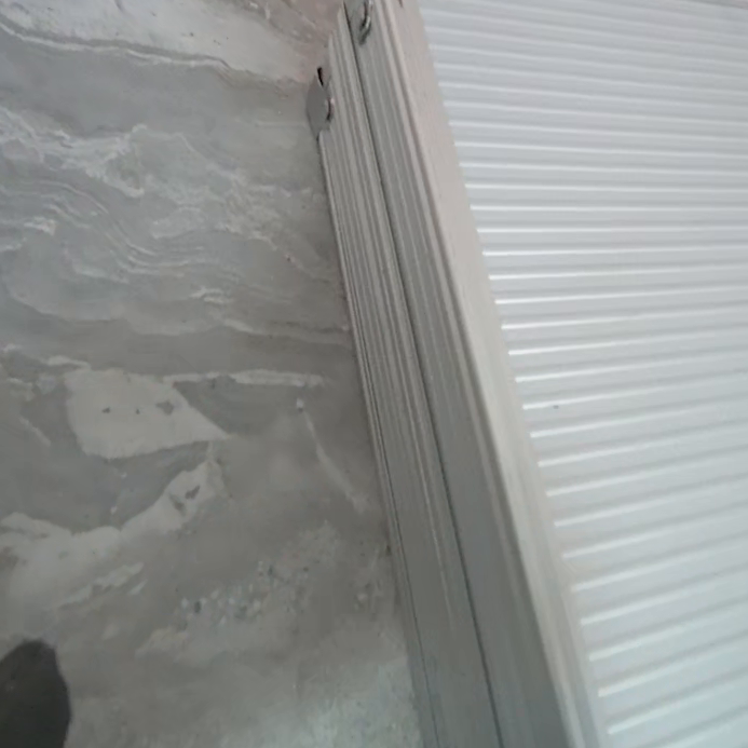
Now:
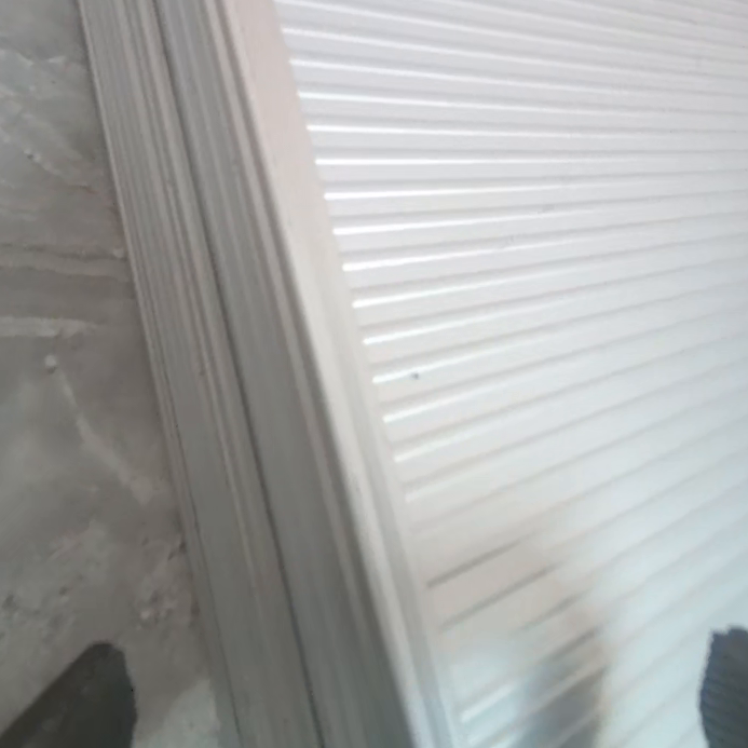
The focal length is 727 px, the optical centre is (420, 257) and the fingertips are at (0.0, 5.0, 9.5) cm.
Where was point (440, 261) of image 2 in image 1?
[584, 327]
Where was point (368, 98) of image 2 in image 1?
[527, 208]
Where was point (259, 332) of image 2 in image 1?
[447, 392]
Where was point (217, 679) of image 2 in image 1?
[413, 655]
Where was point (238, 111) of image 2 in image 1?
[430, 222]
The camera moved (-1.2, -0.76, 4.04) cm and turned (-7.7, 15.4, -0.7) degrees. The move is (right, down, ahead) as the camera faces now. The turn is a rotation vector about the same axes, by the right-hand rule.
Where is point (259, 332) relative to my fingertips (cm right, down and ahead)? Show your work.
Match in image 1: (447, 392)
Lens distortion: small, but non-square pixels can throw off triangulation
Estimated depth ≈ 9.7 cm
Right of the camera = (x - centre x) * depth / focal length = (259 - 420) * 9.7 / 727 = -2.1 cm
Down from the camera = (y - centre y) * depth / focal length = (332 - 257) * 9.7 / 727 = 1.0 cm
From the fingertips = (right, down, depth) - fingertips = (-2.1, 1.0, 9.7) - (0.0, 5.0, 9.5) = (-2.1, -4.0, 0.2) cm
Would closing now pinch that exact spot? no
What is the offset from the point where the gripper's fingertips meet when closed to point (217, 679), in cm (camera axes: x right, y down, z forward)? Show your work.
Match in image 1: (413, 655)
Lens distortion: small
Corrected for the turn = (413, 655) rotated by (7.7, -15.4, 0.7) degrees = (214, 547)
Disparity in y = 547 - 679 = -132 px
Pixels from centre = 547 - 257 = 290 px
Depth = (focal length * move down - pixels from centre * move ahead) / disparity = (727 * (-0.76) - 290 * 4.04) / (-132) = (-552.52 - 1171.6) / (-132) = -1724.12 / (-132) = 13.1 cm
Right of the camera ≈ -3.6 cm
Down from the camera ≈ 7.2 cm
From the fingertips = (right, down, depth) - fingertips = (-3.6, 7.2, 13.1) - (0.0, 5.0, 9.5) = (-3.6, 2.2, 3.6) cm
Would closing now pinch that exact spot? no
